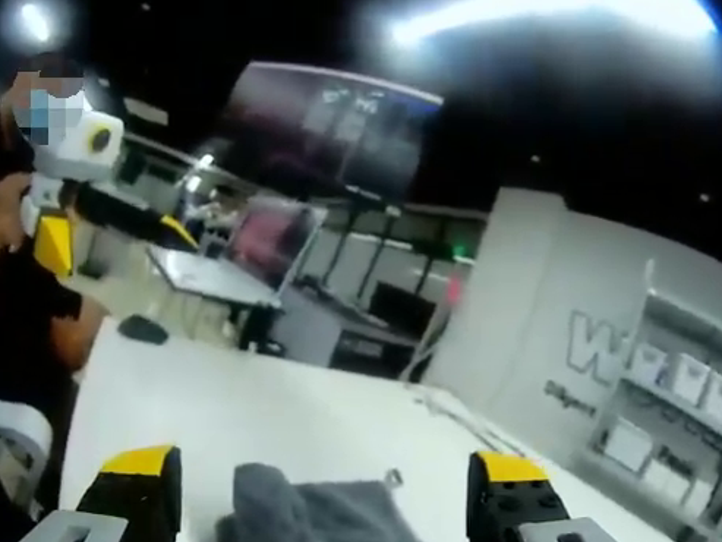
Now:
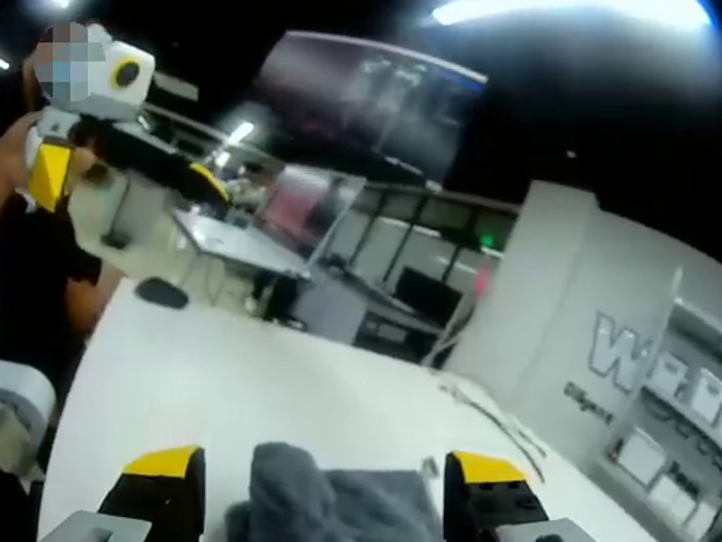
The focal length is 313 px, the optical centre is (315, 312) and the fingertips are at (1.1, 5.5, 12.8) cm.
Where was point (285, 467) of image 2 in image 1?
[260, 483]
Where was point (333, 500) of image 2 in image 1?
[303, 508]
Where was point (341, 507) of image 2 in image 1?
[312, 514]
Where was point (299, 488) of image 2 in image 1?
[273, 500]
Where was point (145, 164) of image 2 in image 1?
[121, 219]
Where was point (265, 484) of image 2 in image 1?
[245, 497]
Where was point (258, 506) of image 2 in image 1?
[240, 515]
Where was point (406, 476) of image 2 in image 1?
[370, 486]
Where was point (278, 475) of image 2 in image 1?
[255, 490]
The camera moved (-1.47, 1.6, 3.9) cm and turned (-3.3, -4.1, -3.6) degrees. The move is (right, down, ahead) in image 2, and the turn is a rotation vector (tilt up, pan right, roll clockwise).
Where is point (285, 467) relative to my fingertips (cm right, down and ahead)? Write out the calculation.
Same point in image 1: (260, 483)
Lens distortion: too large to triangulate
Depth ≈ 18.2 cm
Right of the camera ≈ -1.9 cm
Down from the camera ≈ 9.9 cm
From the fingertips = (right, down, depth) − fingertips = (-1.9, 9.9, 18.2) − (1.1, 5.5, 12.8) = (-3.0, 4.4, 5.4) cm
Would the fingertips close on that exact spot? no
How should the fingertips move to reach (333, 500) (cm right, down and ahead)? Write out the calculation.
Same point in image 1: (303, 508)
Lens distortion: too large to triangulate
Depth ≈ 18.4 cm
Right of the camera ≈ 1.2 cm
Down from the camera ≈ 12.7 cm
From the fingertips = (right, down, depth) − fingertips = (1.2, 12.7, 18.4) − (1.1, 5.5, 12.8) = (0.1, 7.2, 5.6) cm
Would the fingertips close on that exact spot? no
